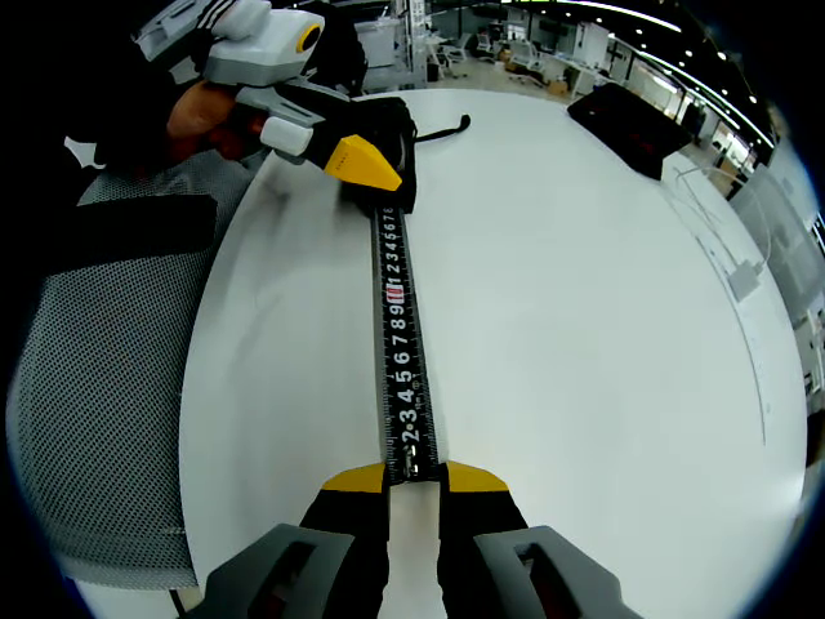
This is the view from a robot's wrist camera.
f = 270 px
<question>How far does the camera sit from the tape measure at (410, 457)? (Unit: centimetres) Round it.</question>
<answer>11 cm</answer>
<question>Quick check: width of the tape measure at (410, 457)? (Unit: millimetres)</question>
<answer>23 mm</answer>
